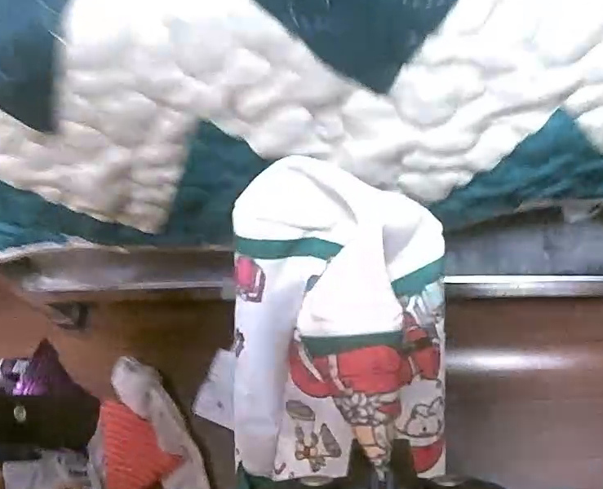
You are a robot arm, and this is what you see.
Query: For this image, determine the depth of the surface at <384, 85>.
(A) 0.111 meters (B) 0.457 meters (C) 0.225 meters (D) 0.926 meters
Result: (C)
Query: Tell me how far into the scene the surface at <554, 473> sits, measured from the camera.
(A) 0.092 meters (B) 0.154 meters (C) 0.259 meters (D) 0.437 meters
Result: (D)
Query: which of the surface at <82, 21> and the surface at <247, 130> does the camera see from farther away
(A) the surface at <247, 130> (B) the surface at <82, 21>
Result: (A)
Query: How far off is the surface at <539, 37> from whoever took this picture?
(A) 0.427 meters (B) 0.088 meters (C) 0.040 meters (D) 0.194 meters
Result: (D)
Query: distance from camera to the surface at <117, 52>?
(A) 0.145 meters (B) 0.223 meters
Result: (B)
